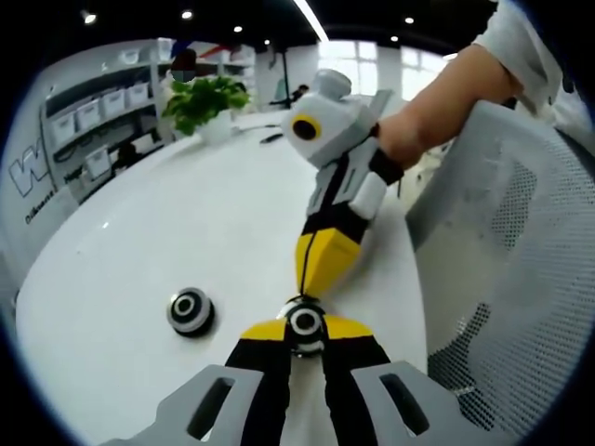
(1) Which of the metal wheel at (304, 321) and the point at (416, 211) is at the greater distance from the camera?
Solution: the point at (416, 211)
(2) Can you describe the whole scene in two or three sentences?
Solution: A wide-angle camera looks across a white table in a bright room, with yellow-tipped jaws at the bottom of the view meeting at a round black and silver part. A person's arm reaches in from the right with another white, black and yellow device, and a similar round part sits on the table to the left. A leafy green plant, shelves with white bins and windows are in the background, with a mesh-like grey chair on the right.
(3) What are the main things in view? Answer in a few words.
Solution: Table, plant, chair, shelves, round parts, gripper, person's arm
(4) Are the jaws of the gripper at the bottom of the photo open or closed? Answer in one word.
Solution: Closed
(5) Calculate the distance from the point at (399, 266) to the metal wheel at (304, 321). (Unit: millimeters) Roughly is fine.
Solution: about 110 mm
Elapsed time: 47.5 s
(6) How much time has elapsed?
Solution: 47.5 seconds
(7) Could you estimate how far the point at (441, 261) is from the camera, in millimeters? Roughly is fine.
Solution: about 195 mm
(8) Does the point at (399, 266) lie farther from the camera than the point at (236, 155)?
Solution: nope
